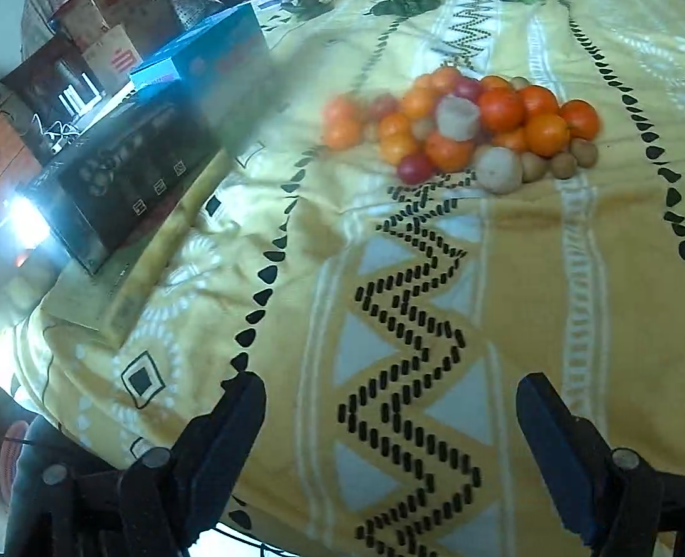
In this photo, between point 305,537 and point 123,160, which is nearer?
point 305,537

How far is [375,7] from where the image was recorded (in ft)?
1.999

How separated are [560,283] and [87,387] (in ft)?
1.237

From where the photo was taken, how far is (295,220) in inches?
12.51

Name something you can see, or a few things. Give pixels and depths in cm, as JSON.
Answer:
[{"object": "worktop", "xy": [610, 274], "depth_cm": 20.0}]

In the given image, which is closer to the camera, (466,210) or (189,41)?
(466,210)

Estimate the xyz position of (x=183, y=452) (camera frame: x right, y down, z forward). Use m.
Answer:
(-0.037, 0.038, 0.075)

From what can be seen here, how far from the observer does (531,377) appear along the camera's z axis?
97 mm

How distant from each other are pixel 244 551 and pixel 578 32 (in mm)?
1095

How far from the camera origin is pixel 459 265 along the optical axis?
9.37 inches

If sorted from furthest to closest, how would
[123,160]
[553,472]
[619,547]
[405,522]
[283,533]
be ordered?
[123,160] → [283,533] → [405,522] → [553,472] → [619,547]

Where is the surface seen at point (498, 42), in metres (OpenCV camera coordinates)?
(0.209, -0.334, 0.435)

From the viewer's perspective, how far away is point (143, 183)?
0.334 m

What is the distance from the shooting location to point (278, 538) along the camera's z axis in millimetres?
191

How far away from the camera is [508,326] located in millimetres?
199

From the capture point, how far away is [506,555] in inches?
5.47

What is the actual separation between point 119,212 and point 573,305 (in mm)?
378

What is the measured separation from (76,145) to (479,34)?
55.2 cm
